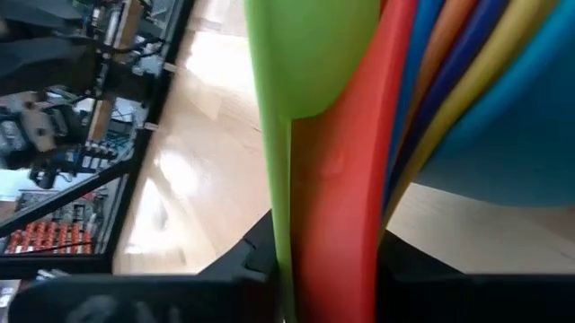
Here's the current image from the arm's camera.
What's the depth to the spot at (x=278, y=257), in m?
The spot at (x=278, y=257) sits about 0.066 metres away.

What's the distance from my viewpoint to the spot at (x=317, y=165), in m?
It's roughly 0.064 metres from the lens.

Which of the spot at (x=56, y=22) and the spot at (x=128, y=198) is at the greater distance from the camera?
My answer is the spot at (x=128, y=198).

Need to know the nearer one: the spot at (x=227, y=64) or the spot at (x=298, y=121).
The spot at (x=298, y=121) is the nearer one.

How far off is the spot at (x=278, y=257) from the spot at (x=56, y=22), in m?
My estimate is 0.175 metres.

From the camera, how far is the spot at (x=452, y=147), in m?
Around 0.064 metres.

From the spot at (x=452, y=147), how far is the spot at (x=317, y=165), in m?
Close to 0.030 metres.

